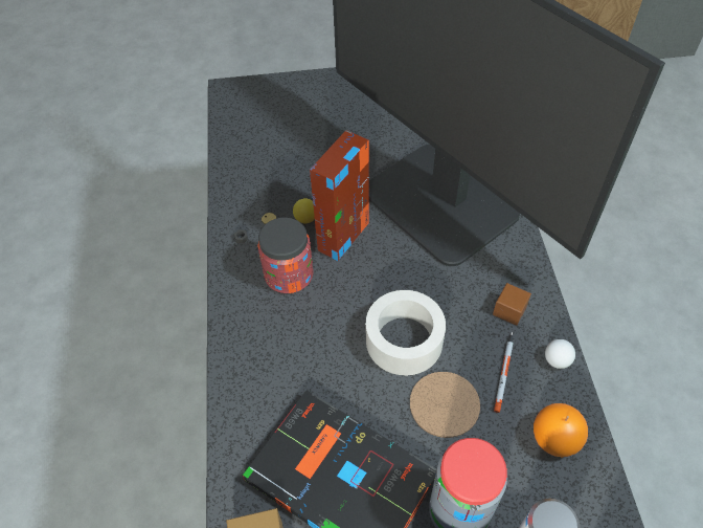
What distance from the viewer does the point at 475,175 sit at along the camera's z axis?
101.3 cm

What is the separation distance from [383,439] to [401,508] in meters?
0.089

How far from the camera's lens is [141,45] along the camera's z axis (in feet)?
8.462

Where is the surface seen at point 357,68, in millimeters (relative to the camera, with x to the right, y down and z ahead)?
(9, -311, 1106)

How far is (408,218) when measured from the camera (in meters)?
1.111

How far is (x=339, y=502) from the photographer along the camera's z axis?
2.763 ft

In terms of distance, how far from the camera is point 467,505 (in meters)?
0.725

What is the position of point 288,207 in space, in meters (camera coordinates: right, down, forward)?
(-0.104, -0.092, 1.143)

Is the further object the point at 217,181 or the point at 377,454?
the point at 217,181

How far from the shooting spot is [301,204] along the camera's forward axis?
3.591ft

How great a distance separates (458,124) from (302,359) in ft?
1.302

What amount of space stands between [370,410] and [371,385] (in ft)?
0.121

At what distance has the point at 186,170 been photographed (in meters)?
2.203

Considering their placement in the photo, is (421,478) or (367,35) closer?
(421,478)

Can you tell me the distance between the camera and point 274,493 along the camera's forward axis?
0.850 metres

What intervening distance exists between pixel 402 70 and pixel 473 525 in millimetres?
622

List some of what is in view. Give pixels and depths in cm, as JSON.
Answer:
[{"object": "book", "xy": [339, 470], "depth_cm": 86.5}, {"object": "cube", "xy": [512, 304], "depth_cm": 98.0}, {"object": "jar", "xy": [468, 485], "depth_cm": 72.0}, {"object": "ball", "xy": [560, 353], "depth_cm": 93.4}]
